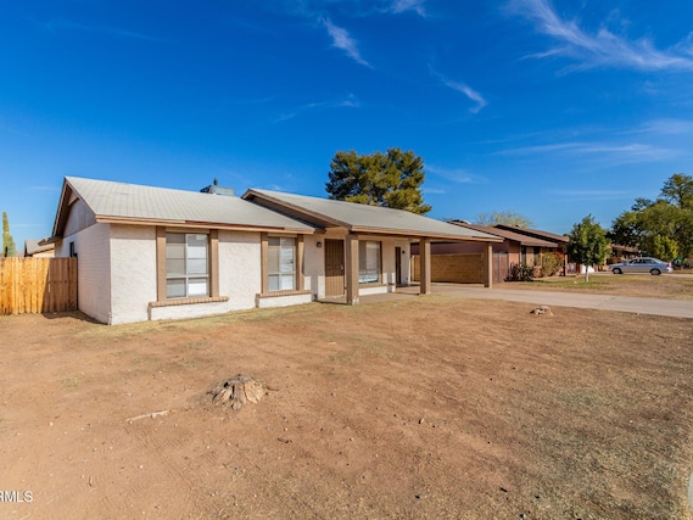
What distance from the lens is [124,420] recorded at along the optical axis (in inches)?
153

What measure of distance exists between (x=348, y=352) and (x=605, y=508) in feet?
14.6

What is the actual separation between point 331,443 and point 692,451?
323cm

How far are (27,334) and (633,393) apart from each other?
11814 millimetres

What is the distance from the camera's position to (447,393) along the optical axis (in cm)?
468

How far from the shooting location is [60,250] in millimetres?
16129

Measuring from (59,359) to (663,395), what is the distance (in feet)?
30.1

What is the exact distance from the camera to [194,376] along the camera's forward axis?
17.4 ft

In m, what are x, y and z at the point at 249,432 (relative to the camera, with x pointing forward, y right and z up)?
(3.66, -0.99, -1.75)

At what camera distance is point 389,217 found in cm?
1776

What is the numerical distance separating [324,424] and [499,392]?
93.2 inches

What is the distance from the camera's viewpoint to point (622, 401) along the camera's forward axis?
4.50 metres

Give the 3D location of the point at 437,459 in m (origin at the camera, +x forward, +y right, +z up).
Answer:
(3.17, 0.78, -1.72)

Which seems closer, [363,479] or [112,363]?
[363,479]

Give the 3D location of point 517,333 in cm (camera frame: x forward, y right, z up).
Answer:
(841, 387, -166)

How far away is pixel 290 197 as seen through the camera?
1642cm

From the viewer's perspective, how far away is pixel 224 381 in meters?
5.03

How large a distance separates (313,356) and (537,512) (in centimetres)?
435

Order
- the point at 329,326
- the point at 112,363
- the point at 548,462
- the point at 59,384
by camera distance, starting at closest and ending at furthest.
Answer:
the point at 548,462
the point at 59,384
the point at 112,363
the point at 329,326

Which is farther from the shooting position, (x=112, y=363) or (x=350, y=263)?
(x=350, y=263)

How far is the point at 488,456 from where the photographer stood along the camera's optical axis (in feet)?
10.6

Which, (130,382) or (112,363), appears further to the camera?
(112,363)

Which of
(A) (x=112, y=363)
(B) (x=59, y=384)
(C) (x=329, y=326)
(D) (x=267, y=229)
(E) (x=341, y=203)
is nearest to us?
(B) (x=59, y=384)
